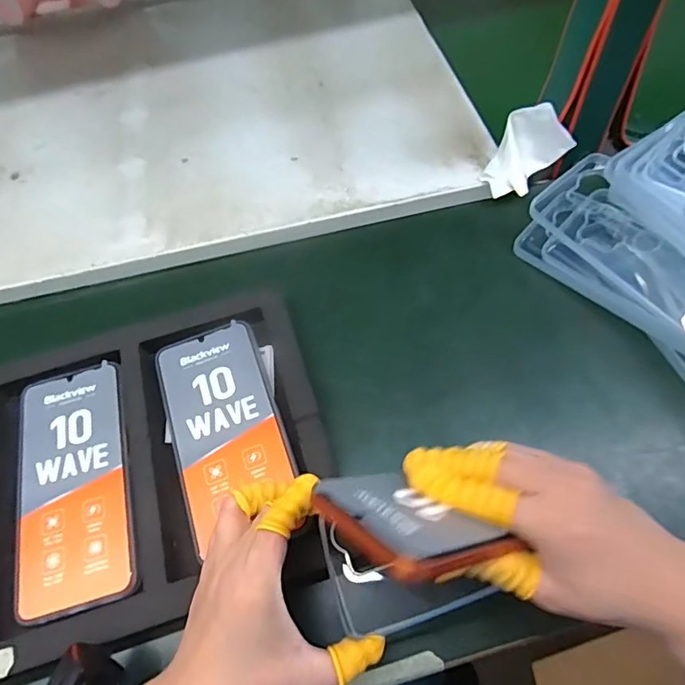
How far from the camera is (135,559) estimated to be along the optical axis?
32.8cm

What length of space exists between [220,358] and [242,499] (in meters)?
0.131

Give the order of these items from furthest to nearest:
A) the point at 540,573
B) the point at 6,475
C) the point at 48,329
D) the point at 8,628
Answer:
the point at 48,329, the point at 6,475, the point at 8,628, the point at 540,573

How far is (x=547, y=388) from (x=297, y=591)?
0.774 feet

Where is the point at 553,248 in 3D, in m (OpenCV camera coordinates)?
(0.183, -0.082, 0.434)

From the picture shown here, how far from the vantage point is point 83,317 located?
1.423 ft

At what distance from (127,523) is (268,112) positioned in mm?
432

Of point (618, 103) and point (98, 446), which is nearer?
point (98, 446)

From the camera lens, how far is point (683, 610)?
0.724 ft

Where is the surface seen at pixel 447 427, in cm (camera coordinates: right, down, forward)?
(7.8, 6.4, 37.6)

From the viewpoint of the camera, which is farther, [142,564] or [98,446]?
[98,446]

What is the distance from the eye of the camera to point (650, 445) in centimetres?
36.6

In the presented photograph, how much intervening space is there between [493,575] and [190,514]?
0.672ft

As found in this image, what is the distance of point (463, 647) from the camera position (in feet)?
1.014

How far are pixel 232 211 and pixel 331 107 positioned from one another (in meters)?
0.180

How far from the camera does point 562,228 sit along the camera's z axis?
0.435 metres

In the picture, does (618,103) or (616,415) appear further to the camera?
(618,103)

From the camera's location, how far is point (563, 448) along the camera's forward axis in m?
0.374

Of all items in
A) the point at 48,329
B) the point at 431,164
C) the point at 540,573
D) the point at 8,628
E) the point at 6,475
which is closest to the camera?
the point at 540,573

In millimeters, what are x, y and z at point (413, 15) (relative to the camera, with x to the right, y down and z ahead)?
(89, -407, 624)

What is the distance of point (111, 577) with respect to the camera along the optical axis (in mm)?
326

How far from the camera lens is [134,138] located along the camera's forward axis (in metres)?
0.548

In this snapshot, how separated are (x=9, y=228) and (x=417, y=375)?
420 millimetres
